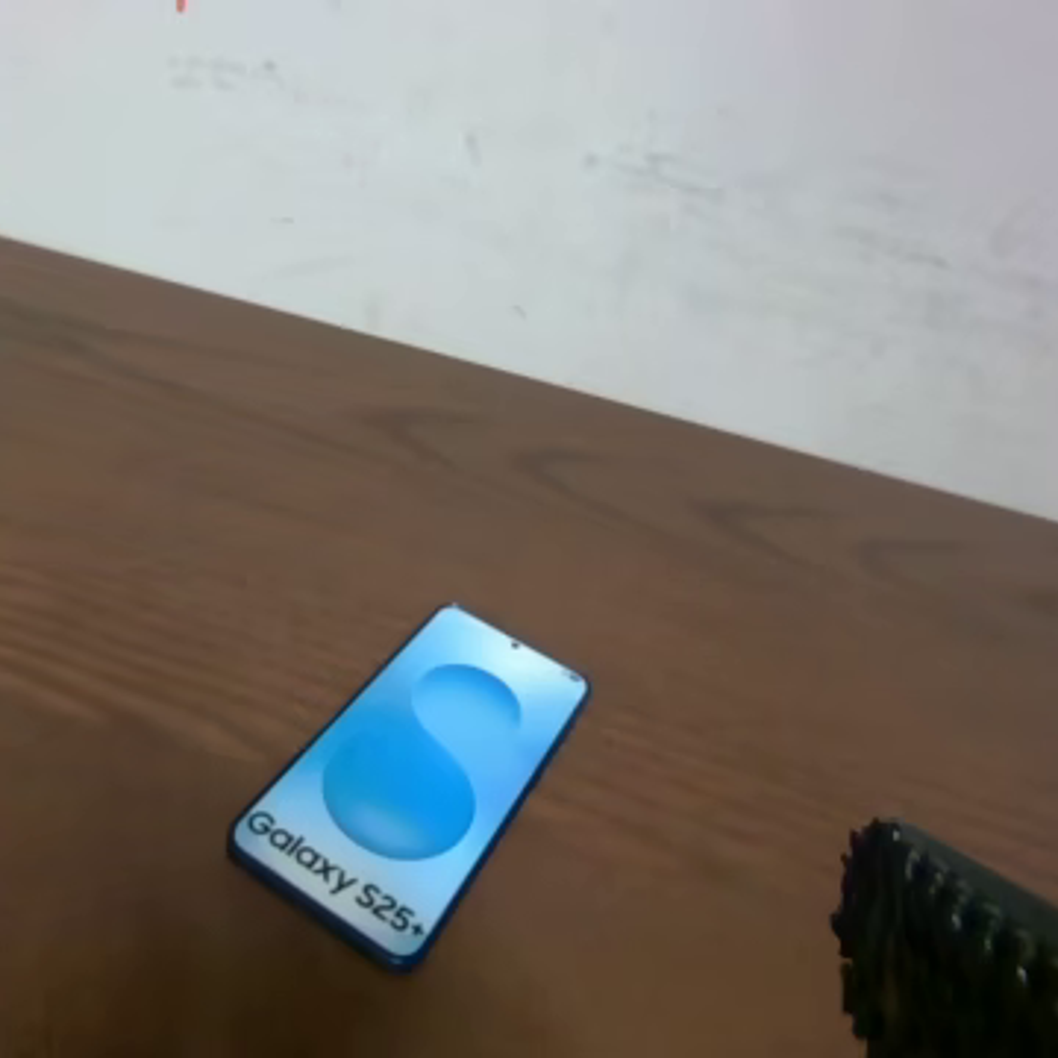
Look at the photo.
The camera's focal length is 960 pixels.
Q1. Can the hand, opened 30 millimeters, get around the phone?
A1. no

Q2. I'd like the distance from the camera to the phone. Use millimeters. Leave out the unit.
A2. 323

